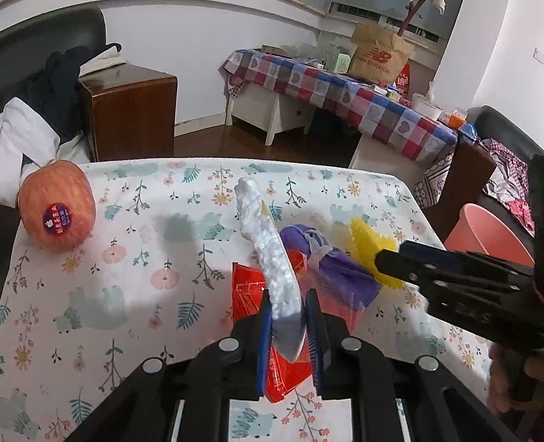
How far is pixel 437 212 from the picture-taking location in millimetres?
921

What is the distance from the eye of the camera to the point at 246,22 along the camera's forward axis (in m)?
1.159

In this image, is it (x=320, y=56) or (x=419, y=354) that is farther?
(x=320, y=56)

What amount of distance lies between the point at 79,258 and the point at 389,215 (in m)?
0.361

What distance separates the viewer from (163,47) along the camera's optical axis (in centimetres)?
93.9

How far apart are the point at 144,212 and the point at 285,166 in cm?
17.7

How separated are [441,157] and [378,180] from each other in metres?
0.770

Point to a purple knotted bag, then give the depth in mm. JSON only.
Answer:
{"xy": [333, 271], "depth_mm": 203}

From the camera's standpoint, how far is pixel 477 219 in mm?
351

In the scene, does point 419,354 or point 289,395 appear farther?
point 419,354

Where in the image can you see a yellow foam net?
[368,239]

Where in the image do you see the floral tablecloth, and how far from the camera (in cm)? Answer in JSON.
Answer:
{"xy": [137, 276], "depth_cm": 17.9}

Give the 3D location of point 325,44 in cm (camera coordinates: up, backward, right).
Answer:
(104.5, -118.4, 29.0)

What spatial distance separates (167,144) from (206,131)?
1.086 metres

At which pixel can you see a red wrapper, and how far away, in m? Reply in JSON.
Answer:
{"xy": [247, 288], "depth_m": 0.148}

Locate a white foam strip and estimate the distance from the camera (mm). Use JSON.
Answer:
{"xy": [268, 250], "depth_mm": 117}

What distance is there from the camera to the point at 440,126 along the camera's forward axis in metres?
0.861

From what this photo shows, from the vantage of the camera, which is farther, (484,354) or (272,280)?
(484,354)

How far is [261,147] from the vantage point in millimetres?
1440

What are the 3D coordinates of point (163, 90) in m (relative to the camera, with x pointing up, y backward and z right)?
(0.253, -0.408, -0.213)

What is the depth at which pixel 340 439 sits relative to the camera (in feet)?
0.371

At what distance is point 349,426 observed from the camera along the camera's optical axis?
0.121 meters
